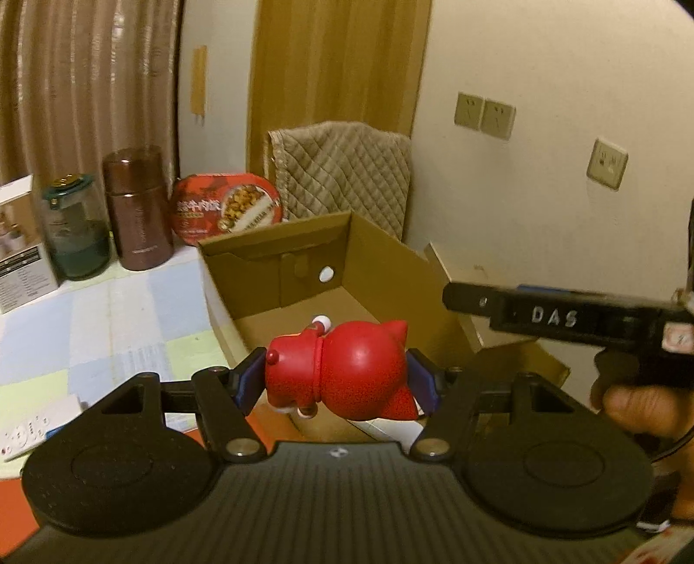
Considering only the red snack pack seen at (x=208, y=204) and the red figurine, is the red snack pack in the foreground or the background? Answer: The background.
Moving straight at a fixed speed, which of the red figurine or the red snack pack would take the camera fewer seconds to touch? Answer: The red figurine.
Assuming the lens faces north, is the red snack pack east or west of the red figurine? Answer: West.
To narrow the gap between the red figurine and the red snack pack by nudging only the red snack pack, which side of the red snack pack do you touch, right or left, in the camera's view? Answer: Left.
